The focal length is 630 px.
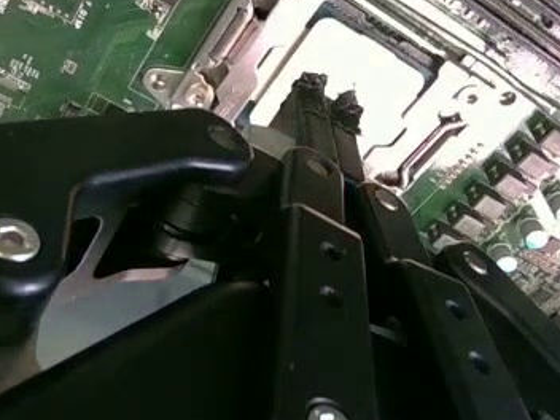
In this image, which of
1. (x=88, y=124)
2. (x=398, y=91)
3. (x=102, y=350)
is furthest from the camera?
(x=398, y=91)

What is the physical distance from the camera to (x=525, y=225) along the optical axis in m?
0.225

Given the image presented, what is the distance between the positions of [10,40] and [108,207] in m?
0.121

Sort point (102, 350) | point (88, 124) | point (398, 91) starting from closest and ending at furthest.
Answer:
point (102, 350)
point (88, 124)
point (398, 91)

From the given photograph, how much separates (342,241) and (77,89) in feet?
0.432

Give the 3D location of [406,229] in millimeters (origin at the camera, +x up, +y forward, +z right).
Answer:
(-4, 118, 23)

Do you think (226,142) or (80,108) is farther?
(80,108)

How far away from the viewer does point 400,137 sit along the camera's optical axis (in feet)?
0.653

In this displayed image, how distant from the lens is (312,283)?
0.084 meters

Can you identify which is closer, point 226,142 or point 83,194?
point 83,194

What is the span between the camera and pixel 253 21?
17.6 cm

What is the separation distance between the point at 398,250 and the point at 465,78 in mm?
97

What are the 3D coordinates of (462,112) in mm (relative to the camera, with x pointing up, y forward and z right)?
(30, 195, 56)

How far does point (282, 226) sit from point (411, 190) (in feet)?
0.433

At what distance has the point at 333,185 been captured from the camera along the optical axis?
116 millimetres

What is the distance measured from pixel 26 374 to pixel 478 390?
2.09 inches

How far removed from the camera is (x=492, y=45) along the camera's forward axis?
0.185 m

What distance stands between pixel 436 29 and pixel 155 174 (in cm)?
11.7

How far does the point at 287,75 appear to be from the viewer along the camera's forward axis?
7.26 inches

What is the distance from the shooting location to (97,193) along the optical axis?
0.089 meters

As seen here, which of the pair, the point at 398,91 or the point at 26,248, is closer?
the point at 26,248

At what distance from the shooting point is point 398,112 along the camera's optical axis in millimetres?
193

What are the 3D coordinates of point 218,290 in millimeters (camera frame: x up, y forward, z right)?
(-11, 86, -8)
